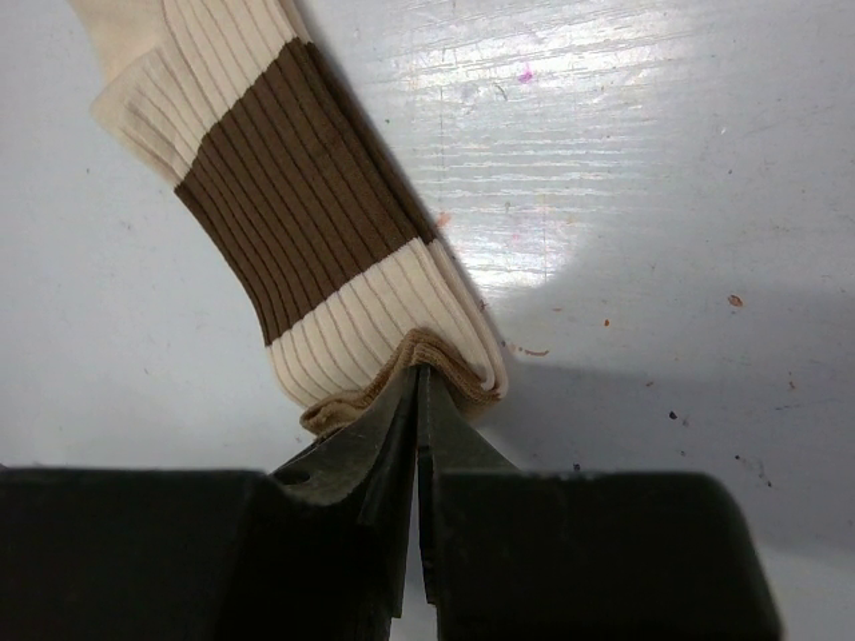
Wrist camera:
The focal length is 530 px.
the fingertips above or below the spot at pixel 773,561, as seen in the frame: Above.
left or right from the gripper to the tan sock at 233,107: Left.
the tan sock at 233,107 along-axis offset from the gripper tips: 7.1 centimetres.
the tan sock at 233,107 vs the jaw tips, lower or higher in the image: Higher.
